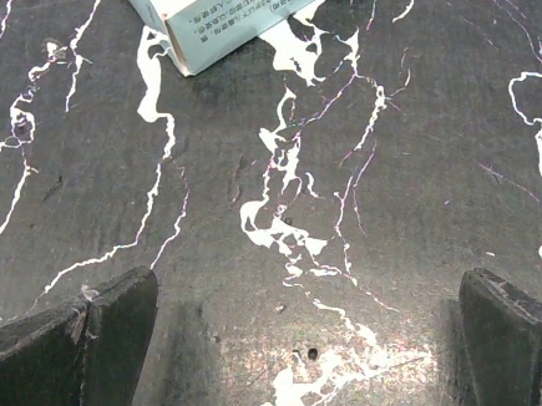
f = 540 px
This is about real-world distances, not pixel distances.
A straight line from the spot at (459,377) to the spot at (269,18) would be 14.5 cm long.
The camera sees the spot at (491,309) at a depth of 11.7 cm.
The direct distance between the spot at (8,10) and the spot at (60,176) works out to 8.4 cm.
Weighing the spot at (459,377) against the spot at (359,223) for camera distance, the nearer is the spot at (459,377).
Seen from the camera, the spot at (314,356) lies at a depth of 16.3 cm.
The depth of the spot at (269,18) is 20.8 cm.
